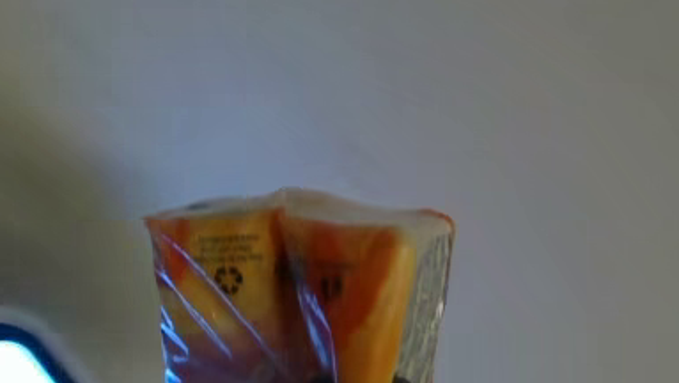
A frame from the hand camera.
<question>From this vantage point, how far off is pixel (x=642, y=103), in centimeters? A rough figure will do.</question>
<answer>Its depth is about 18 centimeters.</answer>
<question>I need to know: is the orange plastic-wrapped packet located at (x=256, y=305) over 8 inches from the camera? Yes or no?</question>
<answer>No.</answer>
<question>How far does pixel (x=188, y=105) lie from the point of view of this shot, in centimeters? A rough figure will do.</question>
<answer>Roughly 21 centimeters.</answer>
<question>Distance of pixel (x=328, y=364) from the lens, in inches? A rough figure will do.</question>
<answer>Estimated at 3 inches.</answer>
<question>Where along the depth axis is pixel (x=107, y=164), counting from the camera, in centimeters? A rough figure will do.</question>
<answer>Around 22 centimeters.</answer>
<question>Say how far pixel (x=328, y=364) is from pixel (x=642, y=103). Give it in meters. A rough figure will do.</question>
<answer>approx 0.15 meters</answer>
